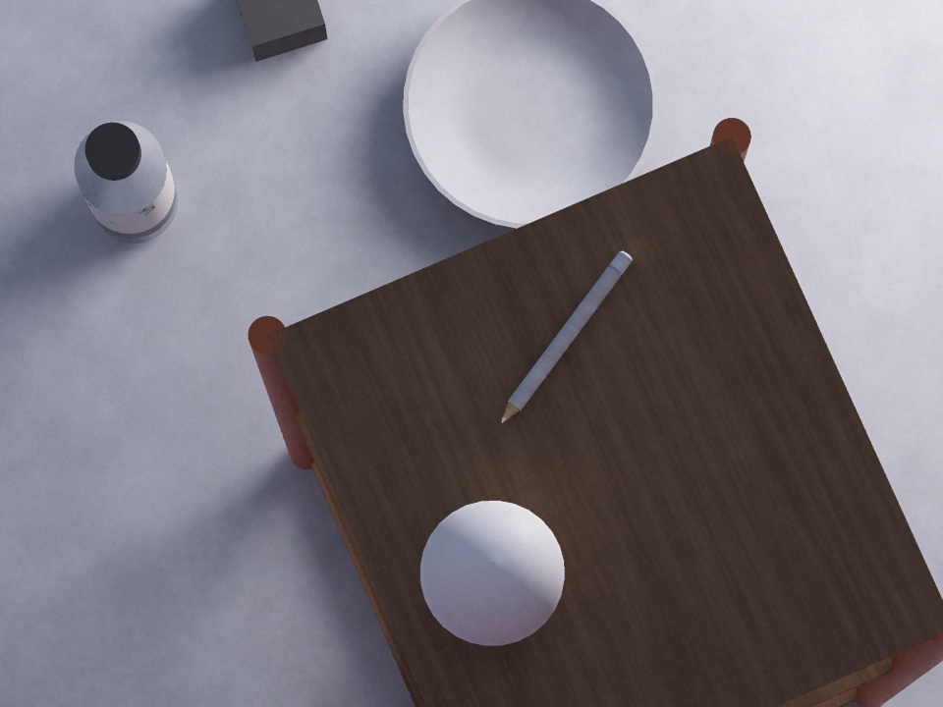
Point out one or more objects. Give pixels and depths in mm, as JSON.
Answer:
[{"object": "bowl", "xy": [528, 105], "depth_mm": 2322}, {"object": "ball", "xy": [492, 572], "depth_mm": 1797}]

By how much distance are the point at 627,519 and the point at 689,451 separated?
0.144ft

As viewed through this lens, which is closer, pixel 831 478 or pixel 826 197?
pixel 831 478

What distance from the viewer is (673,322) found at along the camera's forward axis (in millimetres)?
1883

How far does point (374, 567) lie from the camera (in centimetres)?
186.4

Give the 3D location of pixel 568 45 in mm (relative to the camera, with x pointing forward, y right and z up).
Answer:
(2325, 57, 180)

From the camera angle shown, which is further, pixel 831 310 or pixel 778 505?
pixel 831 310

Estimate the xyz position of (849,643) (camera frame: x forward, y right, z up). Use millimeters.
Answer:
(1858, 177, -136)

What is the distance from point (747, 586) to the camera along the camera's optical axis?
1862mm

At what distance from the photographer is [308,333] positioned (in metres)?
1.882

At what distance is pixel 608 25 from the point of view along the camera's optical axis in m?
2.310

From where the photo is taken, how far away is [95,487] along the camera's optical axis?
2.291 metres

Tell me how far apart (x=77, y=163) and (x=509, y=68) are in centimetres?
27.3

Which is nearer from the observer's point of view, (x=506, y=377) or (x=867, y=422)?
(x=506, y=377)

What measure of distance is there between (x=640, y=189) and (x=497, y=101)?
0.440 m

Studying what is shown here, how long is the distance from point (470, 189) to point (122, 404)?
0.237m

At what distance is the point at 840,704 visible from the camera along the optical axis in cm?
225.3

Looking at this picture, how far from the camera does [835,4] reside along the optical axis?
2.335 m
